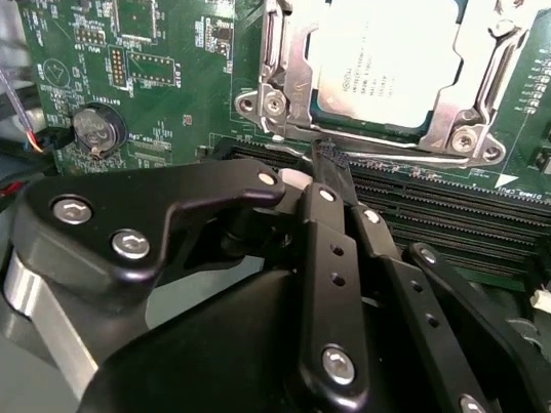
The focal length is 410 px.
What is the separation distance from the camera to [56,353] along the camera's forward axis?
0.072 m

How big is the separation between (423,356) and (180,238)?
5.8cm

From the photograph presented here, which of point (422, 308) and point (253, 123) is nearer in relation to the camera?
point (422, 308)

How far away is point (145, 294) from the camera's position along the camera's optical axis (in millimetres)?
74

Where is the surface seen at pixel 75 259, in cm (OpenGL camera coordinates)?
(-3.3, -0.9, -6.9)

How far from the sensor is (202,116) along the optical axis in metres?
0.167

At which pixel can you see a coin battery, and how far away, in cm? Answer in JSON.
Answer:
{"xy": [99, 129], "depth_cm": 17.6}

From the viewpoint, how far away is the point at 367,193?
16.4 cm

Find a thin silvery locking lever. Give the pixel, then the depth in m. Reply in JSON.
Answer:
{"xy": [406, 160], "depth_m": 0.152}

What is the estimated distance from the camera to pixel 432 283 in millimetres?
109

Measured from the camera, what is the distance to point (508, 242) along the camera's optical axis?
0.160 m

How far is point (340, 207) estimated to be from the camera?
0.389ft

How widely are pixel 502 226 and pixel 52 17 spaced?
19.6 cm

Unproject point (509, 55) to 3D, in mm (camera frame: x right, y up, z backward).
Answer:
(74, 48, -122)

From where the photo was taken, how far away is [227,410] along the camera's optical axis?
6.0 cm

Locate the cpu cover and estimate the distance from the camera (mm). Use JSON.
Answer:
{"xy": [279, 38], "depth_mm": 136}

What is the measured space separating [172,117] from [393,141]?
0.091m

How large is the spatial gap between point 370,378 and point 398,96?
0.312 feet

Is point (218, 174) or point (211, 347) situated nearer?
point (211, 347)

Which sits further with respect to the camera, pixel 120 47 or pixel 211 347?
pixel 120 47
